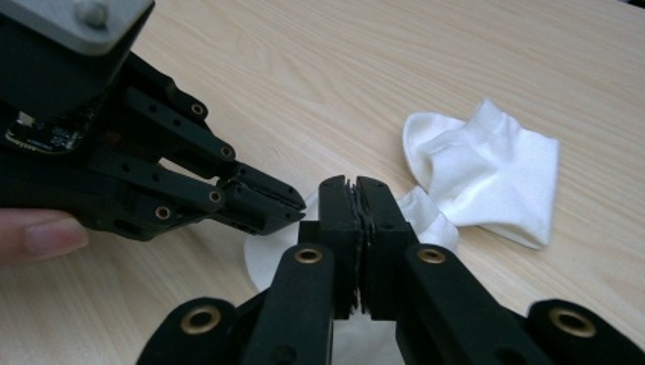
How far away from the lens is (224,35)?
0.304 metres

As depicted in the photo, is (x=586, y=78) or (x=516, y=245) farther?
(x=586, y=78)

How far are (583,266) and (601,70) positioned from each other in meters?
0.209

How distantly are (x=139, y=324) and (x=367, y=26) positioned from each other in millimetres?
303

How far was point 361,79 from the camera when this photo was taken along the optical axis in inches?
10.63

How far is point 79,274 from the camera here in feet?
0.554

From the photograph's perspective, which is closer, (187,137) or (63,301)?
(187,137)

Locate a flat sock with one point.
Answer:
(271, 266)

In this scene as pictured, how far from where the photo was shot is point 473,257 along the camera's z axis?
7.08 inches

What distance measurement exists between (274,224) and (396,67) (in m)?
0.192

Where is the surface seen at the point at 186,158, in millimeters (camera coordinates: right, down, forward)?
(-60, -10, 146)

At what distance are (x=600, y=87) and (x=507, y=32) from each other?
0.097m

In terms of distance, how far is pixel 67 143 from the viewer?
96mm

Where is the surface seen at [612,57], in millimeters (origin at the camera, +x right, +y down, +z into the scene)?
(266, -115, 302)

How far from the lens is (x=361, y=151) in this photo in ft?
0.733

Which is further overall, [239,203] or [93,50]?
[239,203]

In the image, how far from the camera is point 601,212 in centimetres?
20.0

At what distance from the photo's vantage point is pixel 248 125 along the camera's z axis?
23.5 cm
